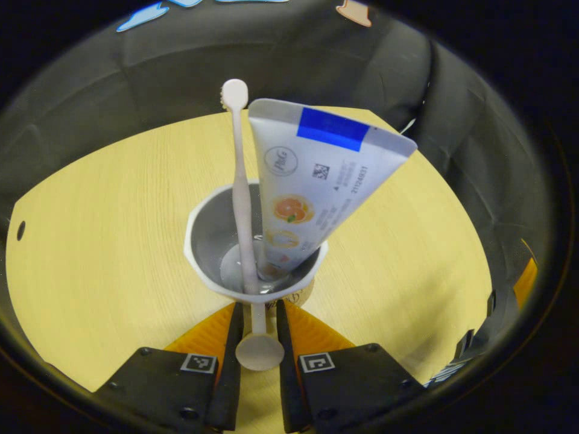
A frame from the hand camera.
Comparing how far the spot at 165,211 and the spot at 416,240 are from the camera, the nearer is the spot at 165,211.
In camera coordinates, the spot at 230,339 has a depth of 87 millimetres.
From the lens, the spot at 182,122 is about 382 millimetres away.
